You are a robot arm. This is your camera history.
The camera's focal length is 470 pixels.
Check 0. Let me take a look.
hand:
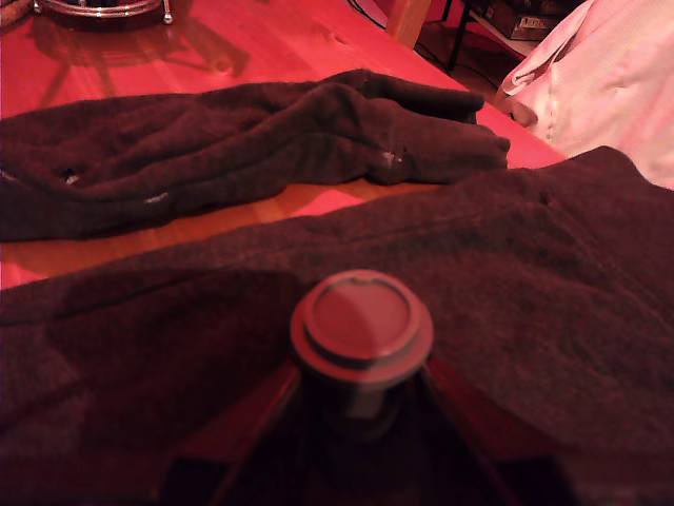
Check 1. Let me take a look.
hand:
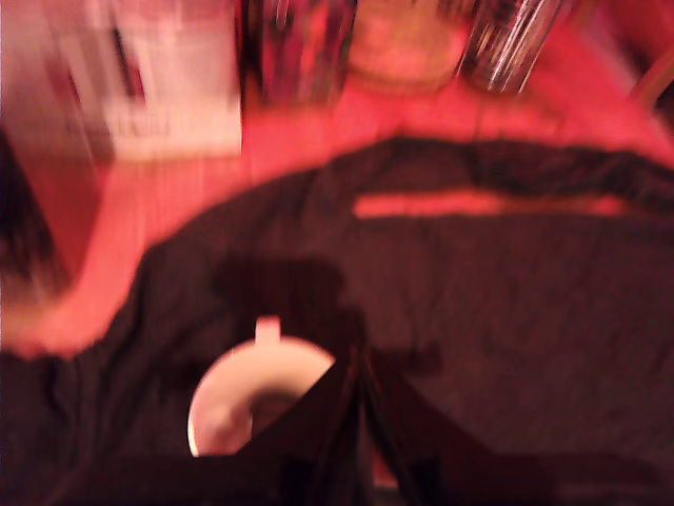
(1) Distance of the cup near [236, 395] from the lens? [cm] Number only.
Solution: 26.2
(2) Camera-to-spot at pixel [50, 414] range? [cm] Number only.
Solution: 27.0
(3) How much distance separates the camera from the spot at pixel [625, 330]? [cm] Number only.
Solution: 39.1
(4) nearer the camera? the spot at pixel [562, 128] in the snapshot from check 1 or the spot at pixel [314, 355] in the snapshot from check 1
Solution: spot at pixel [314, 355] in the snapshot from check 1
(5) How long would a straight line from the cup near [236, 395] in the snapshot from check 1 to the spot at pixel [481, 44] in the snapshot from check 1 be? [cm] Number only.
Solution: 51.6
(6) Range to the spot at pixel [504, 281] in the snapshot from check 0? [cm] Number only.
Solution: 18.4
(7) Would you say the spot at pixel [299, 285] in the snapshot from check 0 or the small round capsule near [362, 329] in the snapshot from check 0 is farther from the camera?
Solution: spot at pixel [299, 285] in the snapshot from check 0
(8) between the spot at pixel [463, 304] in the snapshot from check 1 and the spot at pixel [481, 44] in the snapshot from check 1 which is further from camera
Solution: spot at pixel [481, 44] in the snapshot from check 1
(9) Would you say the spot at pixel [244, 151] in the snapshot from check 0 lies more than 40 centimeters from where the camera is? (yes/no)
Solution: no
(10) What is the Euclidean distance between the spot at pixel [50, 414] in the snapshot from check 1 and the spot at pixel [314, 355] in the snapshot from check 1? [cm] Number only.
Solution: 15.4
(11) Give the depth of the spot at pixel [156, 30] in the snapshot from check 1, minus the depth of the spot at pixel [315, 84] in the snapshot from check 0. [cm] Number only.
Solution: 12.6
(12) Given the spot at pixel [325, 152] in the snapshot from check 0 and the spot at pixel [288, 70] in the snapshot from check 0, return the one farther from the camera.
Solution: spot at pixel [288, 70] in the snapshot from check 0
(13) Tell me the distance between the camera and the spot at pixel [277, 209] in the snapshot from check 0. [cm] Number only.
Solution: 20.9
